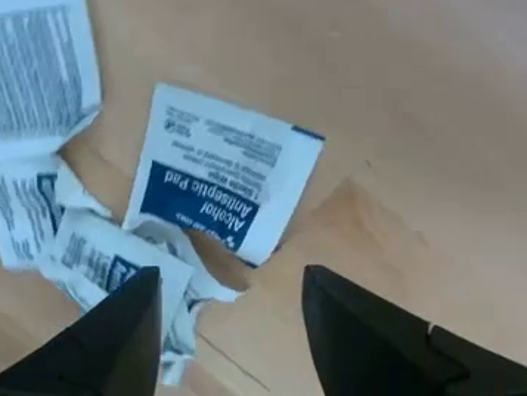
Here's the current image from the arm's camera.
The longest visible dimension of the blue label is 1.3 inches.
